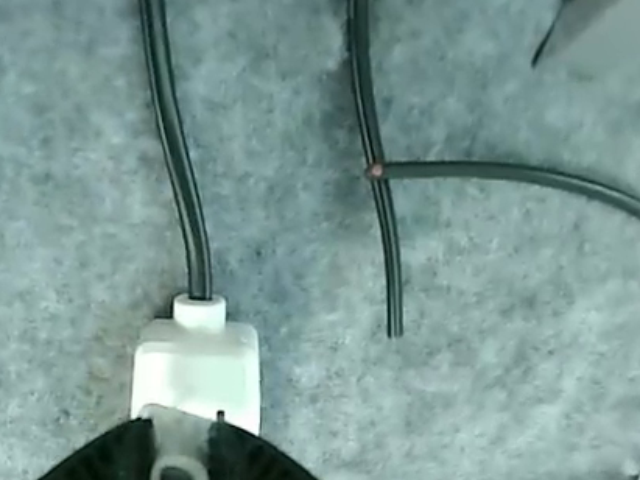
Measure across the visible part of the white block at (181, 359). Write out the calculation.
Real size: about 2.8 cm
Opposite edges: (134, 354), (259, 368)
Apparent size = sqrt((259 - 134)^2 + (368 - 354)^2) = 126 px
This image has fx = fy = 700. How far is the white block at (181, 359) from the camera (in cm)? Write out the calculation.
Distance = focal length * real size / apparent size = 700 * 2.8 / 126 = 15.6 cm
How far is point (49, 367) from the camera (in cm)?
16.7
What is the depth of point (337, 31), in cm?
14.9
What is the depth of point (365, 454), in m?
0.191
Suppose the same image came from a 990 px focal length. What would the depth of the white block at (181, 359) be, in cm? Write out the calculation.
Distance = focal length * real size / apparent size = 990 * 2.8 / 126 = 22.0 cm
